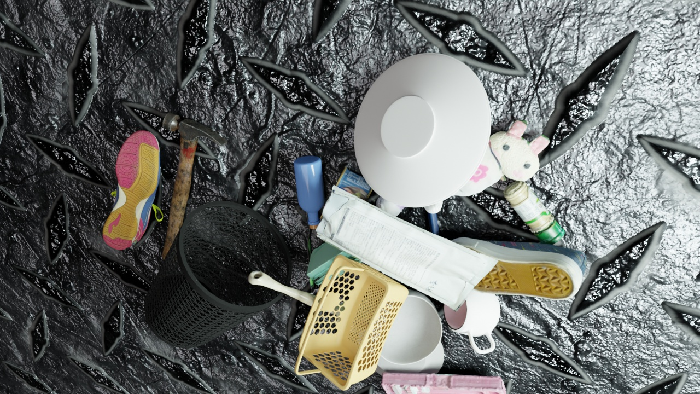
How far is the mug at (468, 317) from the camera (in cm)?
84.8
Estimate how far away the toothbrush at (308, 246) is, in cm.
96.4
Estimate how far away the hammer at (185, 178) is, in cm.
99.7
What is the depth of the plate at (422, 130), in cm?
73.4
